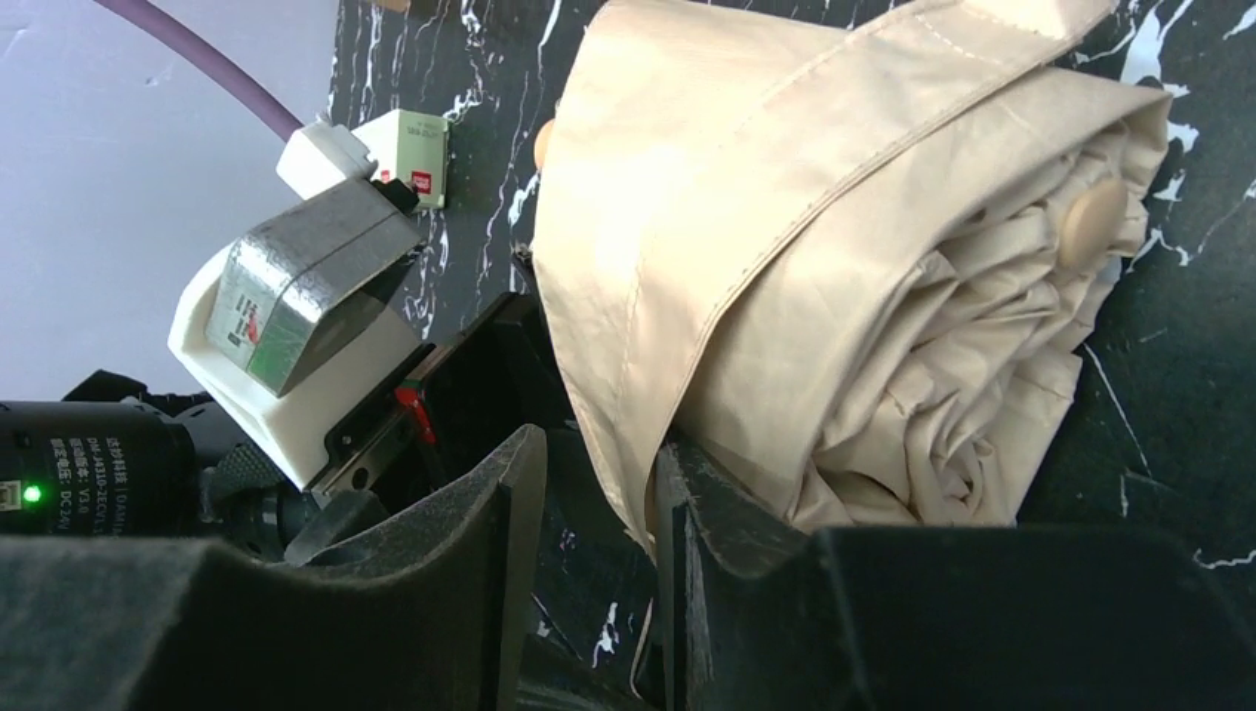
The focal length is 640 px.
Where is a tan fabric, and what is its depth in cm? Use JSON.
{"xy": [813, 185], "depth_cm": 11.1}
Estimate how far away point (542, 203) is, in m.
0.151
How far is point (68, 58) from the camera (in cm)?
50.4
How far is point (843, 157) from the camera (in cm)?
11.1
